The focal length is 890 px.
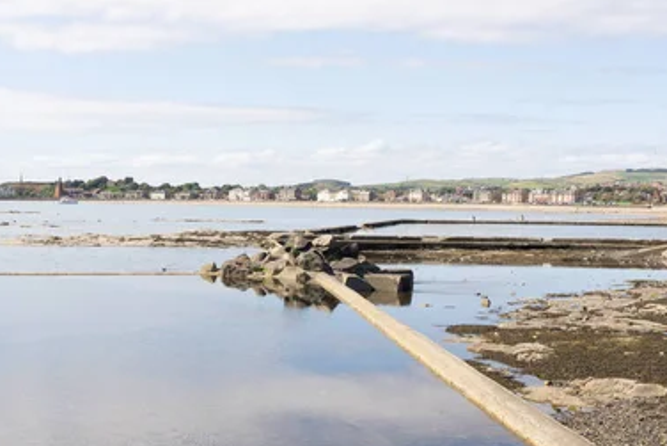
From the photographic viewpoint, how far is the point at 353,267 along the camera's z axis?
38.5 metres

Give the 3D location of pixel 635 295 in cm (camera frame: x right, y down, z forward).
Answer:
(1017, 245, 3027)

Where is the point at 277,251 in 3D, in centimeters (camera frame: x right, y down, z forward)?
(-269, 137, 4299)

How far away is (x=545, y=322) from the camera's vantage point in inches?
930

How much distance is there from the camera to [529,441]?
42.1 ft

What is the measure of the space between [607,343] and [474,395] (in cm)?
566

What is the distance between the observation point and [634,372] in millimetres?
16389

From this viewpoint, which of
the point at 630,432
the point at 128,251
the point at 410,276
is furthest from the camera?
the point at 128,251

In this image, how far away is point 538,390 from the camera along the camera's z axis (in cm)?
1530

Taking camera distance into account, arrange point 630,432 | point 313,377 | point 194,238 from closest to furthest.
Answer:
point 630,432, point 313,377, point 194,238

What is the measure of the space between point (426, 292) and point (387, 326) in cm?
1038

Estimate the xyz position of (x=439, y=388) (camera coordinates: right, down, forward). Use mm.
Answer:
(1968, 3083, 16732)

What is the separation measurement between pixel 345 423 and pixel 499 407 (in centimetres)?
246

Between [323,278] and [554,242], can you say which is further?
[554,242]

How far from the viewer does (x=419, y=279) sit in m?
39.1

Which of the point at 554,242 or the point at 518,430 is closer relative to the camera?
the point at 518,430

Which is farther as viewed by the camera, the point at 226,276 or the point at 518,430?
the point at 226,276

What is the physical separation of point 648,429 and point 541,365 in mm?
4885

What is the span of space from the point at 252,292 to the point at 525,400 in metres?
21.3

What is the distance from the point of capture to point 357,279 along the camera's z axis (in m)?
34.2

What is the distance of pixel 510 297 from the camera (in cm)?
3142

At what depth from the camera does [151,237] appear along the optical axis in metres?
72.2

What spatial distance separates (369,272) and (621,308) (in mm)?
12714
